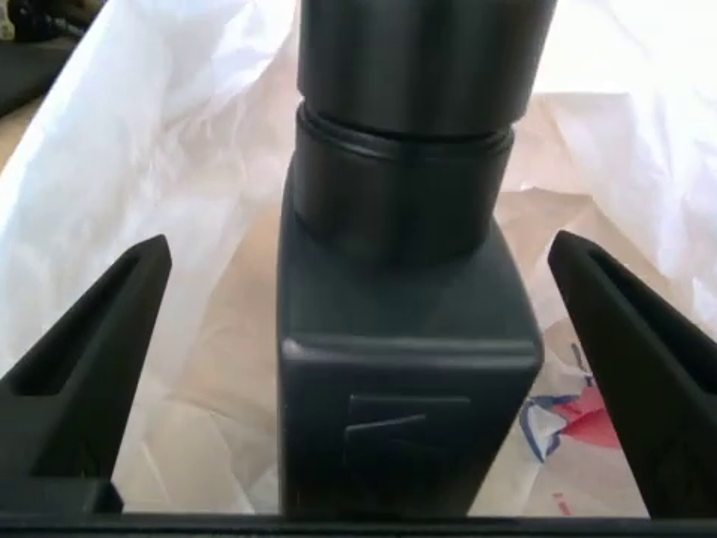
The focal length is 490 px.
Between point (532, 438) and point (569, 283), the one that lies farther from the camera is point (532, 438).
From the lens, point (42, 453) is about 0.061 m away.
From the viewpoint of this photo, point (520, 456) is 0.156 m away.
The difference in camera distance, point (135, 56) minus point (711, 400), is 0.031 m.
